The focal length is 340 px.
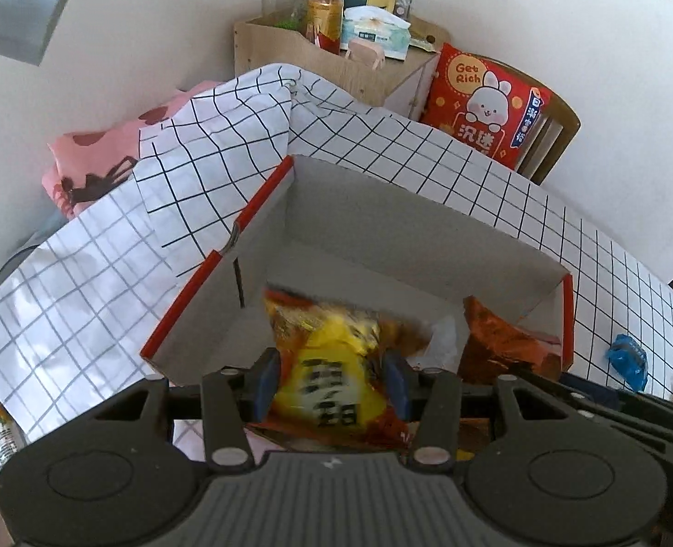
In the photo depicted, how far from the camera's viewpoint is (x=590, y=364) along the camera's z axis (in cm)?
32.6

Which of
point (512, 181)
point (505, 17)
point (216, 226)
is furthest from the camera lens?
point (505, 17)

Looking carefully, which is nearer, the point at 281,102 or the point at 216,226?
the point at 216,226

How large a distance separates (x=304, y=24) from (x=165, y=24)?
0.255m

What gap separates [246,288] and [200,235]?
4.08 inches

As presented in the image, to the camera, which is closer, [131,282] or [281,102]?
[131,282]

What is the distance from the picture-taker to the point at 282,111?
44.7 cm

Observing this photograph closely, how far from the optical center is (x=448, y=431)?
68 mm

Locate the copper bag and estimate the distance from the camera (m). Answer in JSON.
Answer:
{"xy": [500, 343], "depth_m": 0.177}

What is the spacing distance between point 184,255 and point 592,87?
1155mm

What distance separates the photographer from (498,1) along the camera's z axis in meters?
0.688

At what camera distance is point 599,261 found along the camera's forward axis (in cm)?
42.8

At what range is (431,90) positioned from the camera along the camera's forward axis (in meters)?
0.880

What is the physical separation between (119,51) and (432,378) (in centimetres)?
58.7

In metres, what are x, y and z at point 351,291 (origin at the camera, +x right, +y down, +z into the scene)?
(0.014, 0.017, 0.336)

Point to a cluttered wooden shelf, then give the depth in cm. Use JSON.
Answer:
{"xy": [335, 54], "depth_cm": 55.3}

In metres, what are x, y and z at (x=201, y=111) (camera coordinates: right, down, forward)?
(-0.199, -0.241, 0.442)

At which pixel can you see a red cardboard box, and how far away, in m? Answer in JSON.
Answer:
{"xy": [225, 266], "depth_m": 0.233}

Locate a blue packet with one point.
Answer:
(629, 364)

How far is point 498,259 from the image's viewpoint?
0.286m

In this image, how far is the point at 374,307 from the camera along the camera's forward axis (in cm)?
33.0
